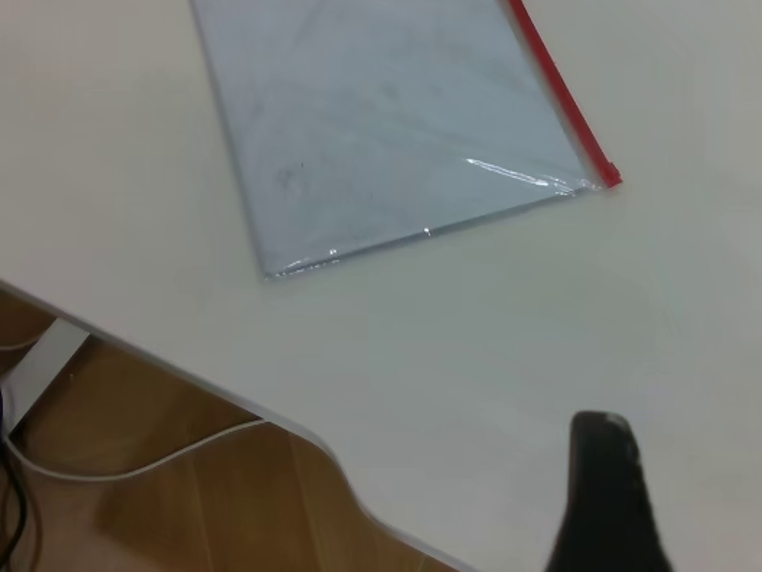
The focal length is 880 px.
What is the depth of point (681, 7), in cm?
65.7
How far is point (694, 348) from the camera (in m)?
0.51
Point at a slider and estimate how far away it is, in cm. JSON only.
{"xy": [614, 178], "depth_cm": 57.0}
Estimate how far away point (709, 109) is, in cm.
60.6
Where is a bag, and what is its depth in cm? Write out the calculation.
Position in the image: (377, 81)
Edge pixels: (219, 112), (532, 27)
Apparent size = √((532 − 219)² + (112 − 27)²) = 324 px
Real size ≈ 23.0 cm
Depth = focal length × real size / apparent size = 880 × 23.0 / 324 = 62.5 cm
